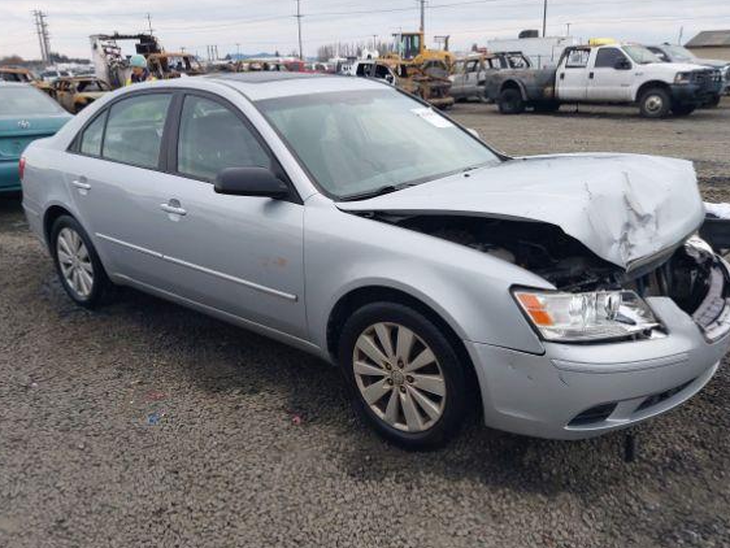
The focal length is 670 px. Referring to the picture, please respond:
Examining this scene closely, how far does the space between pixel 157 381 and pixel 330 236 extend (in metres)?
1.51

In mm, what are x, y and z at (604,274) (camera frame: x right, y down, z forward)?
(1040, 3, 2905)

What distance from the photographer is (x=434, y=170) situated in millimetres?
3648

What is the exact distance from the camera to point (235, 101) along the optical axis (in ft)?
11.8

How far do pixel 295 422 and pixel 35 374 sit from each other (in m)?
1.72

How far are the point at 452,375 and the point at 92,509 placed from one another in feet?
5.18

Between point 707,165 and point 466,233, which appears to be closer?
point 466,233

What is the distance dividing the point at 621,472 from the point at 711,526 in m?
0.41

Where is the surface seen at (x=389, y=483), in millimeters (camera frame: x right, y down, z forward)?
(102, 895, 2837)

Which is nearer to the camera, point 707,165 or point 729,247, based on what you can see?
point 729,247

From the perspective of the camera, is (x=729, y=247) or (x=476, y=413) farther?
(x=729, y=247)

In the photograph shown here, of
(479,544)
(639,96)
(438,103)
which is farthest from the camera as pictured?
(438,103)

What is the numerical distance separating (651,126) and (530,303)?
1476cm

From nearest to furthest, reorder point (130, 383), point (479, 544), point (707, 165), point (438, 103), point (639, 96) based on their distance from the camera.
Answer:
point (479, 544) < point (130, 383) < point (707, 165) < point (639, 96) < point (438, 103)

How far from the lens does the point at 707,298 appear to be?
122 inches

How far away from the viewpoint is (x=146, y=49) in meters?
23.8

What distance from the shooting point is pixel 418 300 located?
280cm

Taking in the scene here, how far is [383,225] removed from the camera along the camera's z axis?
2.96 m

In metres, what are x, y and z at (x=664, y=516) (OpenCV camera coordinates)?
(1.16, 0.94, 2.58)

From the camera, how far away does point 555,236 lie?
3114mm

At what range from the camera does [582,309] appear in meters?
2.55

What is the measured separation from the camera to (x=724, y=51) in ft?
90.2

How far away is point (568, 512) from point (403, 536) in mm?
666
